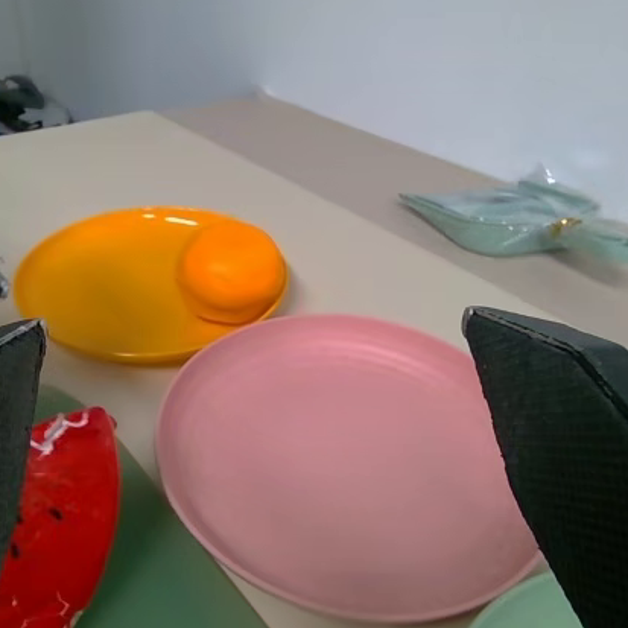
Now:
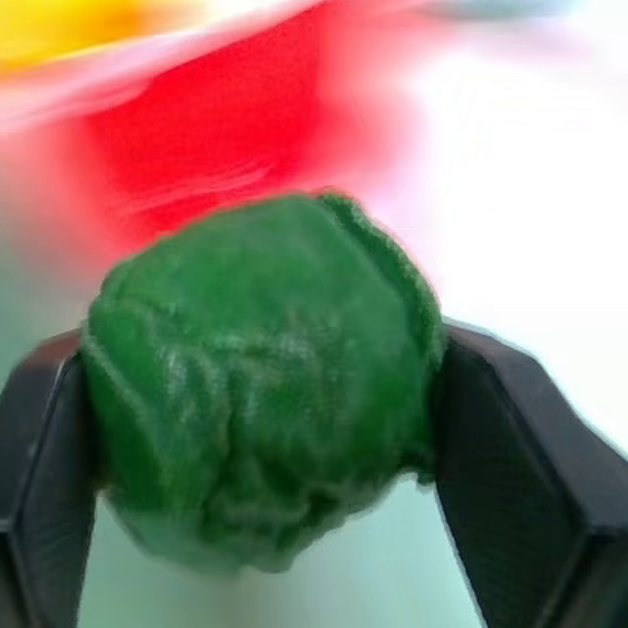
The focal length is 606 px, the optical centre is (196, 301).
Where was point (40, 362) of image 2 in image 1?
on the gripper
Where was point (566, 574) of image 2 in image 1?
on the gripper
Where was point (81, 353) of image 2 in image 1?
on the gripper
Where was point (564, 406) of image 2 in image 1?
on the gripper
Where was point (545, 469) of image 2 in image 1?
on the gripper
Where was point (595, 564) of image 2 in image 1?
on the gripper
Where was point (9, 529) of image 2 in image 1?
on the gripper
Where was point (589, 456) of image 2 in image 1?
on the gripper
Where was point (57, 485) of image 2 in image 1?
on the gripper
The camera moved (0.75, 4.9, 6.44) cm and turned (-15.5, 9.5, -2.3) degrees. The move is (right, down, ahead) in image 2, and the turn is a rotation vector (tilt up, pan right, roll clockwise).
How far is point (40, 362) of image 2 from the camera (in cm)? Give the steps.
Same point in image 1: it moves with the camera, so can't triangulate
Depth: about 7.4 cm
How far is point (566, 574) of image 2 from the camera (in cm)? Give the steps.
Same point in image 1: it moves with the camera, so can't triangulate
Depth: about 6.1 cm
